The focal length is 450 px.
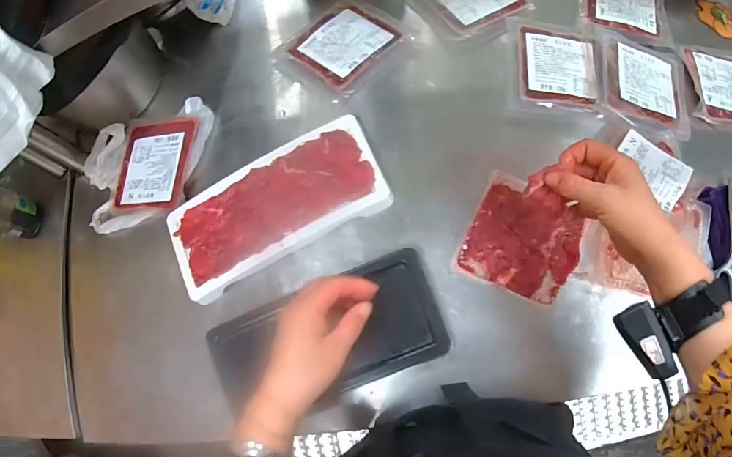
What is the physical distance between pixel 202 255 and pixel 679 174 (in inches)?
24.26

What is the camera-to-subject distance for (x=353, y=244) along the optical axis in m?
0.552

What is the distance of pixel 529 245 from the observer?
50.6 cm

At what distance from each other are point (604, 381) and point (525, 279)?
96.4 centimetres

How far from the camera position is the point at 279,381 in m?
0.344

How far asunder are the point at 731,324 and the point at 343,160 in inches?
17.83

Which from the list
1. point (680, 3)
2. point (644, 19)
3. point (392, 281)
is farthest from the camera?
point (680, 3)

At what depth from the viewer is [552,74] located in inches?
21.79

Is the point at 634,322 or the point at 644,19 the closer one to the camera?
the point at 634,322

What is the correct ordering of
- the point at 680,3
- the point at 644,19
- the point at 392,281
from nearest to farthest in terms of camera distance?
the point at 392,281 → the point at 644,19 → the point at 680,3

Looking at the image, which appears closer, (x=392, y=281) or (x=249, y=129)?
(x=392, y=281)

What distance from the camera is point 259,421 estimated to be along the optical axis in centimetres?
33.2

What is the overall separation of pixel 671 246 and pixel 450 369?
11.50 inches

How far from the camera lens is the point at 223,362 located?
1.744ft

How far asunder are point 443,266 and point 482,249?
5.0cm

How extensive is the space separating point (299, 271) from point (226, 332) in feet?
0.398

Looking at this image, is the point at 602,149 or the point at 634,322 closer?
the point at 634,322

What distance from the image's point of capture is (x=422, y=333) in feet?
1.599

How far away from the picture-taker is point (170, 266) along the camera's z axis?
1.881 ft

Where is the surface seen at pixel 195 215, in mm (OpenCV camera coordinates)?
(-229, -26, 568)

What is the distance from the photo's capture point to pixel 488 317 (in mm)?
498

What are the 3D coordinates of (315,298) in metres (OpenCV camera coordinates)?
(-0.044, 0.058, 0.375)

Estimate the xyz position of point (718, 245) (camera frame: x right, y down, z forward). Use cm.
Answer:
(47.1, 0.2, 47.2)
